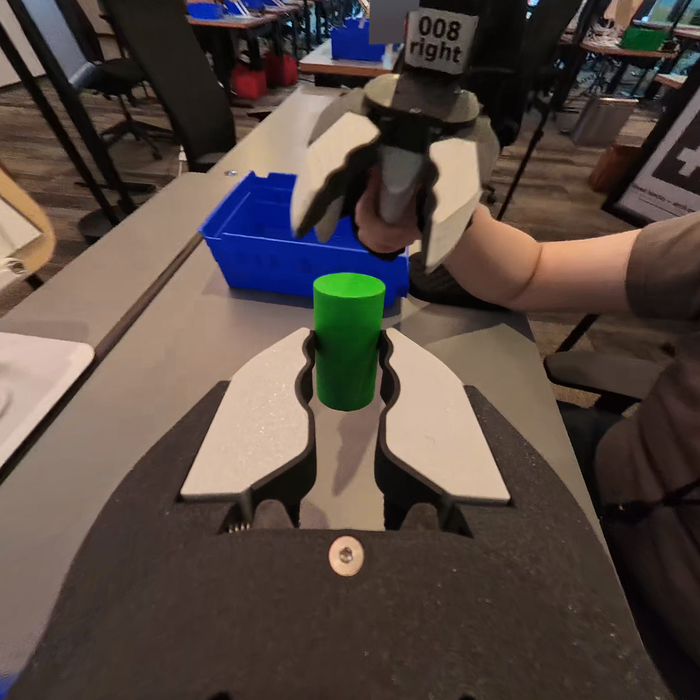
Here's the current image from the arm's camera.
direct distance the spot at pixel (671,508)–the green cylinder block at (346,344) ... 43.5 centimeters
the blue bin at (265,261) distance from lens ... 41.9 centimeters
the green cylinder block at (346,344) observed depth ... 12.4 centimeters
